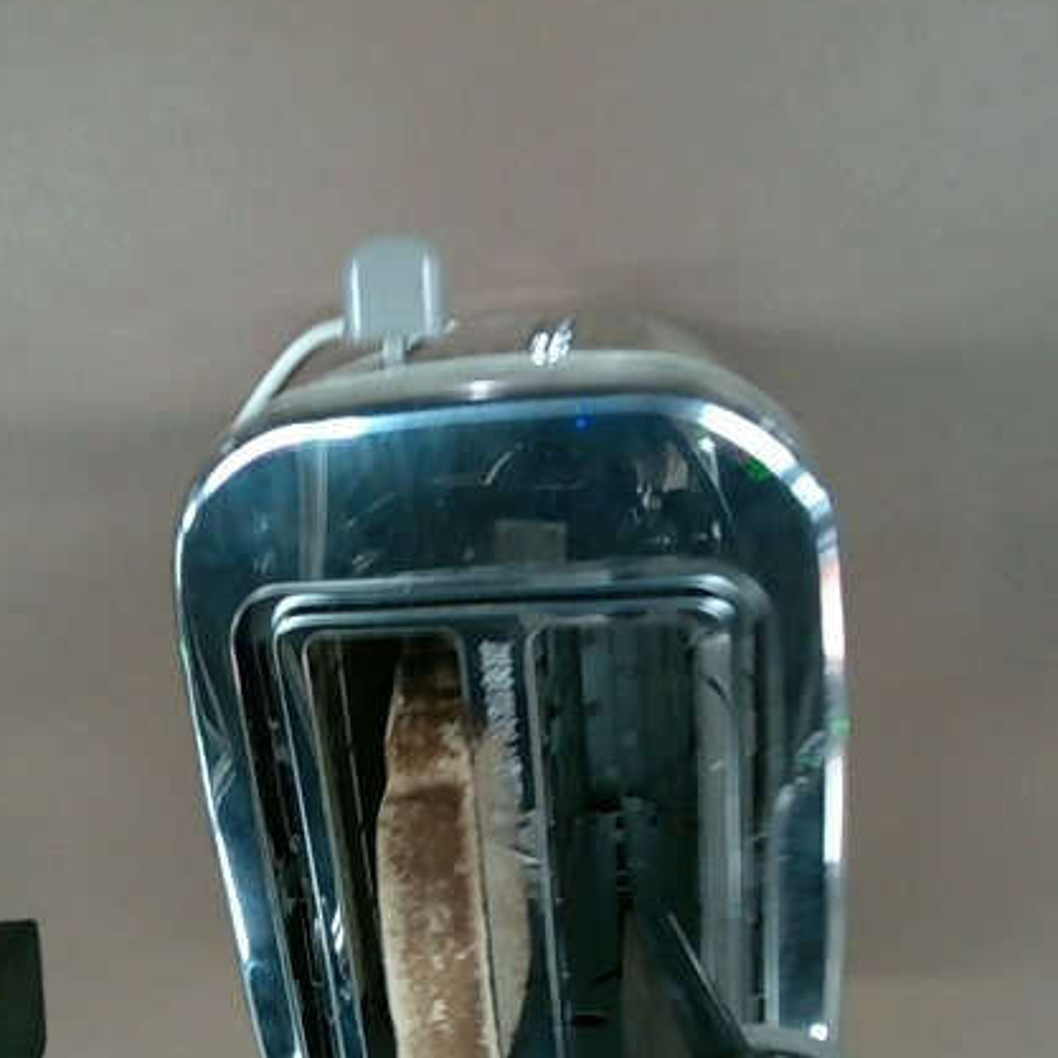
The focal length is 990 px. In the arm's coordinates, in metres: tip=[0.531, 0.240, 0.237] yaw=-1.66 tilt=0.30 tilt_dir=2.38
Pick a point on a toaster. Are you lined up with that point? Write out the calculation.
Toaster: at (508, 564)
Going straight down, the gripper lands at: (407, 752)
Gap right in the picture ≈ 0.021 m
Gap up in the picture ≈ 0.043 m
Picture right, in the arm's axes = (cos(yaw), sin(yaw)) = (cos(-1.66), sin(-1.66)) = (-0.089, -0.996)
Picture up, in the arm's axes = (-sin(yaw), cos(yaw)) = (0.996, -0.089)
Move = gap right × picture right + gap up × picture up = 0.021 × (-0.089, -0.996) + 0.043 × (0.996, -0.089) = (0.041, -0.025) m
Goal = tip + move = (0.531, 0.240) + (0.041, -0.025) = (0.572, 0.215) m
Distance to move = √(0.041² + (-0.025)²) = 0.048 m
Lined up (within 0.02 m)? 0.048 ≥ 0.02, so no
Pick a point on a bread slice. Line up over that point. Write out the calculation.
Bread slice: at (452, 889)
Going straight down, the gripper lands at: (407, 752)
Gap right in the picture ≈ 0.014 m
Gap up in the picture ≈ -0.017 m
Picture right, in the arm's axes = (cos(yaw), sin(yaw)) = (cos(-1.66), sin(-1.66)) = (-0.089, -0.996)
Picture up, in the arm's axes = (-sin(yaw), cos(yaw)) = (0.996, -0.089)
Move = gap right × picture right + gap up × picture up = 0.014 × (-0.089, -0.996) + (-0.017) × (0.996, -0.089) = (-0.018, -0.012) m
Goal = tip + move = (0.531, 0.240) + (-0.018, -0.012) = (0.513, 0.228) m
Distance to move = √((-0.018)² + (-0.012)²) = 0.022 m
Lined up before the move (within 0.02 m)? 0.022 ≥ 0.02, so no
